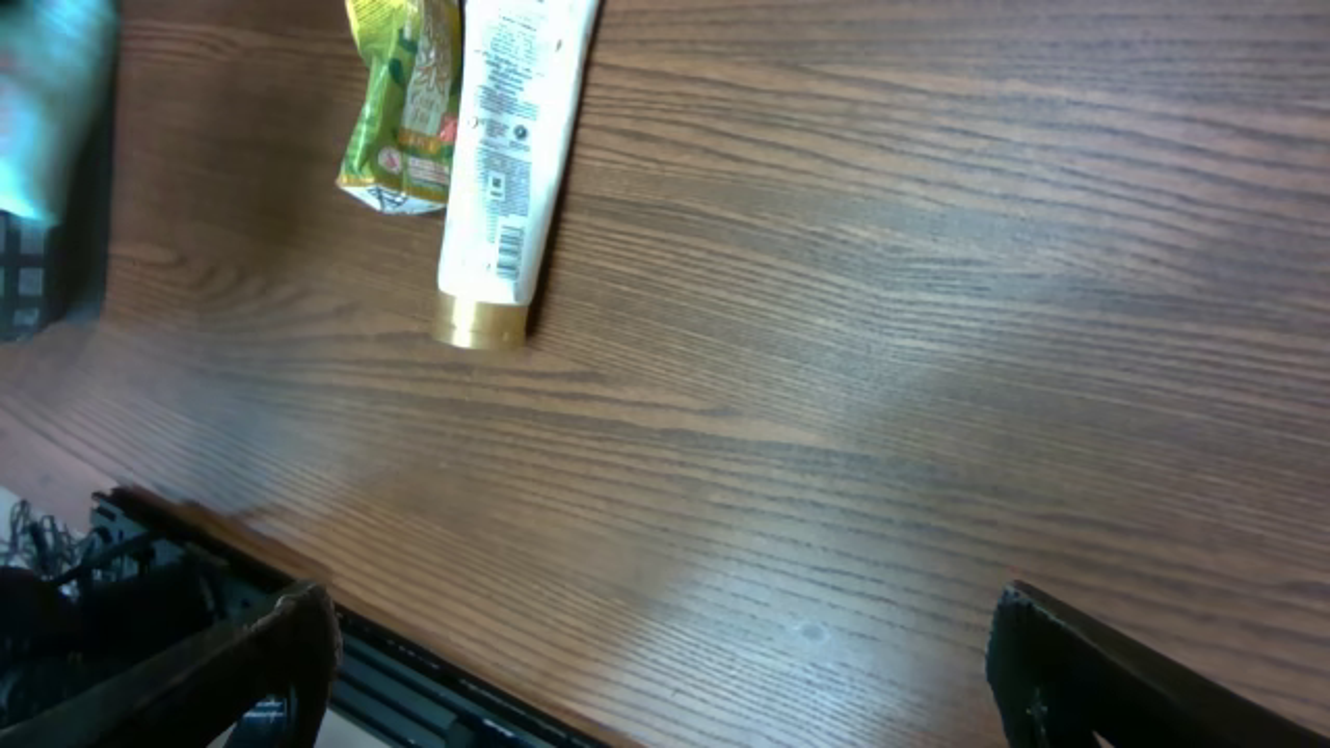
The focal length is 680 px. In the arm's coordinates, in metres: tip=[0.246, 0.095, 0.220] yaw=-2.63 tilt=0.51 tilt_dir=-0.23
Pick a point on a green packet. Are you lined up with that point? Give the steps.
Green packet: pixel (395, 173)
Spot straight below the gripper: (857, 405)
Gap right in the image ≈ -0.233 m
Gap up in the image ≈ 0.115 m
Image right, in the arm's axes = (cos(yaw), sin(yaw)) = (cos(-2.63), sin(-2.63)) = (-0.872, -0.490)
Image up, in the arm's axes = (-sin(yaw), cos(yaw)) = (0.490, -0.872)
Move = gap right × image right + gap up × image up = -0.233 × (-0.872, -0.490) + 0.115 × (0.490, -0.872) = (0.260, 0.014) m
Target = tip + move = (0.246, 0.095) + (0.260, 0.014) = (0.506, 0.109) m
Length of the move = √(0.260² + 0.014²) = 0.260 m
Lined up (within 0.02 m)? 0.260 ≥ 0.02, so no
